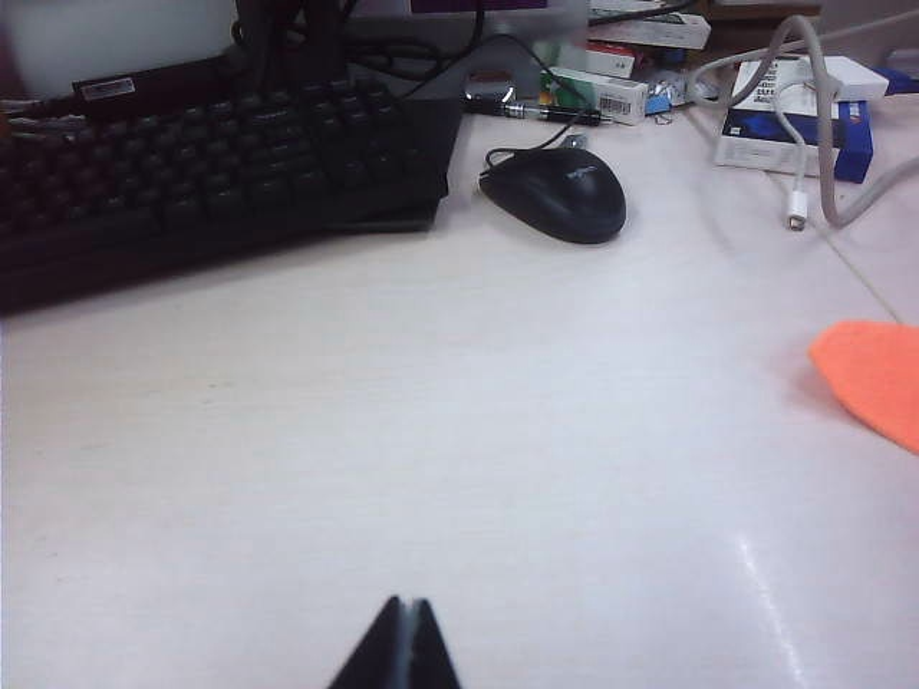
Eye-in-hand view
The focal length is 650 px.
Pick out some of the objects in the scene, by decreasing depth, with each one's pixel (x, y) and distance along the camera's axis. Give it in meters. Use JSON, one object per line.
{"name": "black pen", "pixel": [516, 109], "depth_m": 0.556}
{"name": "black cable", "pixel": [378, 55], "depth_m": 0.536}
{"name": "blue and white box", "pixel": [751, 135], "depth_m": 0.451}
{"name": "white cable", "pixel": [797, 205], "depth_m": 0.395}
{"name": "black computer mouse", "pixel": [566, 194], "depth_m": 0.383}
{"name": "black keyboard", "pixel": [95, 205], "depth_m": 0.365}
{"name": "orange flat object", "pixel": [872, 368], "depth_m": 0.293}

